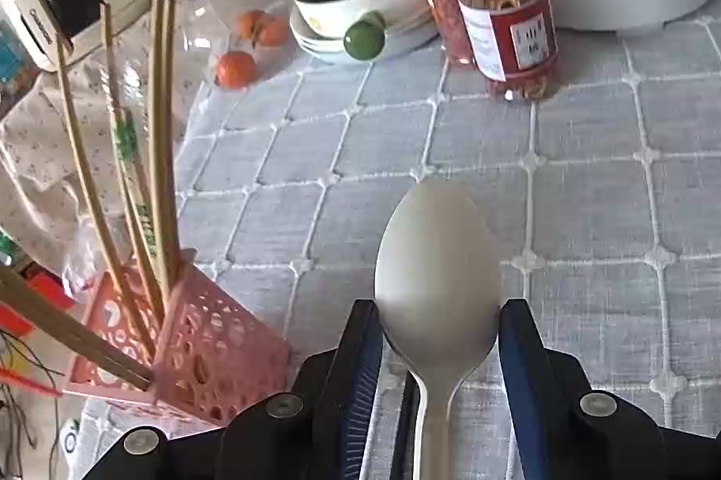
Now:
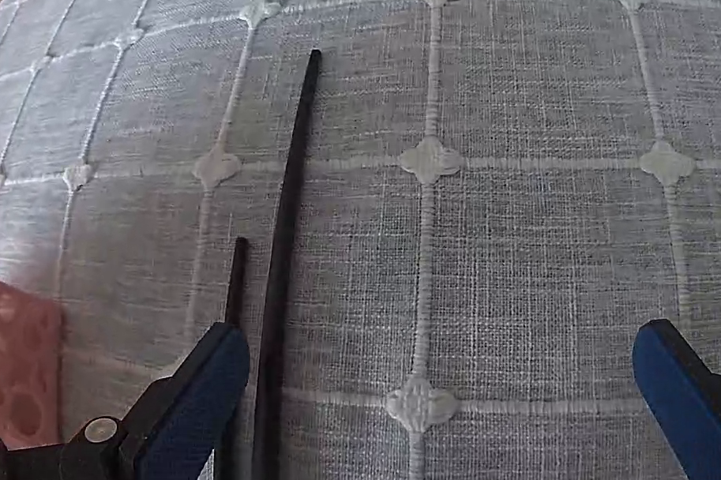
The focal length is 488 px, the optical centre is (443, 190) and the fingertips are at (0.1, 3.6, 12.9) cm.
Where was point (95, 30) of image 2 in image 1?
[298, 170]
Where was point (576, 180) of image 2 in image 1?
[607, 270]
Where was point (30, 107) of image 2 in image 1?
[249, 218]
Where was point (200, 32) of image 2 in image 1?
[384, 182]
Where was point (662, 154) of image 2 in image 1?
[657, 253]
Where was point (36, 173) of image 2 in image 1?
[263, 262]
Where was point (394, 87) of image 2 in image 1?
[507, 221]
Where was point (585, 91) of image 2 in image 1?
[616, 219]
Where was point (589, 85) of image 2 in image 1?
[618, 215]
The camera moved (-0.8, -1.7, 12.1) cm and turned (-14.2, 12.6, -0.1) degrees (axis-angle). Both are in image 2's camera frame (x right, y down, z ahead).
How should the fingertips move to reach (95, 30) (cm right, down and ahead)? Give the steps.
In image 1: (298, 170)
Lens distortion: too large to triangulate
Depth by eye ≈ 19.0 cm
Right of the camera ≈ -17.6 cm
Down from the camera ≈ -8.1 cm
From the fingertips = (right, down, depth) - fingertips = (-17.6, -8.1, 19.0) - (0.1, 3.6, 12.9) = (-17.7, -11.7, 6.1) cm
Between the fingers? no
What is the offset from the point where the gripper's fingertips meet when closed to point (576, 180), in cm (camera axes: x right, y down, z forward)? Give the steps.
In image 1: (607, 270)
Lens distortion: too large to triangulate
Depth by eye ≈ 13.7 cm
Right of the camera = (x - centre x) · depth / focal length = (576 - 443) · 13.7 / 488 = 3.7 cm
Down from the camera = (y - centre y) · depth / focal length = (180 - 190) · 13.7 / 488 = -0.3 cm
From the fingertips = (right, down, depth) - fingertips = (3.7, -0.3, 13.7) - (0.1, 3.6, 12.9) = (3.6, -3.9, 0.8) cm
Between the fingers? no
